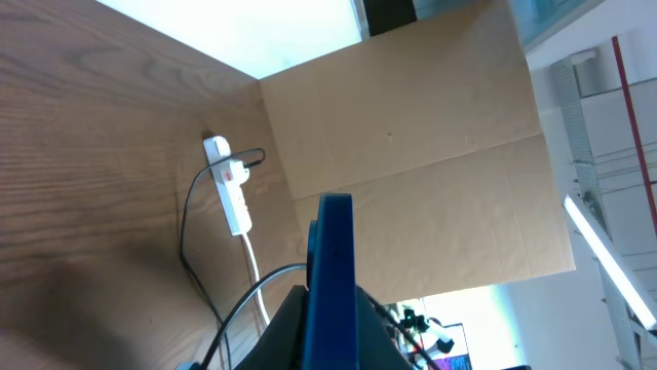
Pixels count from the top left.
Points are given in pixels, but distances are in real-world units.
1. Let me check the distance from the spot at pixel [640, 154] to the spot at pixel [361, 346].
3.386m
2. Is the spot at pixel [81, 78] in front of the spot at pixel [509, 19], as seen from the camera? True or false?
true
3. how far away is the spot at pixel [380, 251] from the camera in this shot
1.044m
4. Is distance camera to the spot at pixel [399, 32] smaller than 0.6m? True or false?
false
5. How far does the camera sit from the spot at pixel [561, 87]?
2.928m
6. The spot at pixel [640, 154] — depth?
2.500m
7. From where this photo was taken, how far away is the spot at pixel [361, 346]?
0.061m
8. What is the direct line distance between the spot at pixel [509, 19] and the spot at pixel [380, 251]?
0.748m
